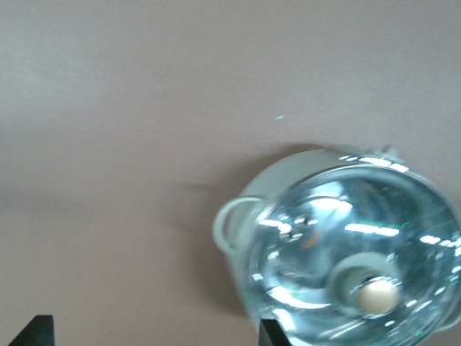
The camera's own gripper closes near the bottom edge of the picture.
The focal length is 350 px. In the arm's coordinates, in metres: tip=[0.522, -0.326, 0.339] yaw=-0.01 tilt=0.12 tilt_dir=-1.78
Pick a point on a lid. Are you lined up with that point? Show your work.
Lid: pixel (367, 260)
Spot straight below the gripper: (177, 199)
Gap right in the image ≈ 0.198 m
Gap up in the image ≈ -0.038 m
Image right, in the arm's axes = (cos(yaw), sin(yaw)) = (cos(-0.01), sin(-0.01)) = (1.000, -0.010)
Image up, in the arm's axes = (-sin(yaw), cos(yaw)) = (0.010, 1.000)
Move = gap right × image right + gap up × image up = 0.198 × (1.000, -0.010) + (-0.038) × (0.010, 1.000) = (0.198, -0.040) m
Goal = tip + move = (0.522, -0.326) + (0.198, -0.040) = (0.720, -0.366) m
Length of the move = √(0.198² + (-0.040)²) = 0.202 m
Lined up (within 0.02 m)? 0.202 ≥ 0.02, so no
